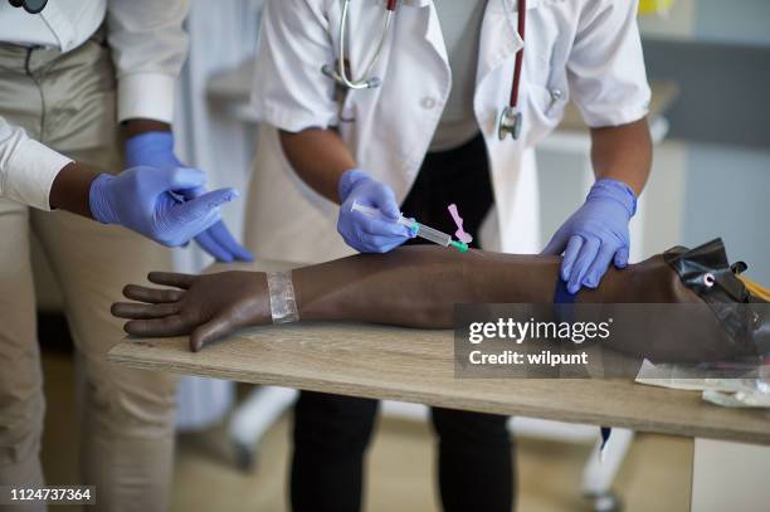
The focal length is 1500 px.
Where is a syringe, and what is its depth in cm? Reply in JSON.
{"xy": [414, 227], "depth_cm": 162.0}
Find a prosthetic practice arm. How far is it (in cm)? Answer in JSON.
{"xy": [389, 293], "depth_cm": 163.9}
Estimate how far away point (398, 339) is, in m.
1.622
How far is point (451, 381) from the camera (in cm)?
152.3
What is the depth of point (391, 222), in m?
1.618
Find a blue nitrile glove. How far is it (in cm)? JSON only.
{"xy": [156, 203], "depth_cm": 166.7}
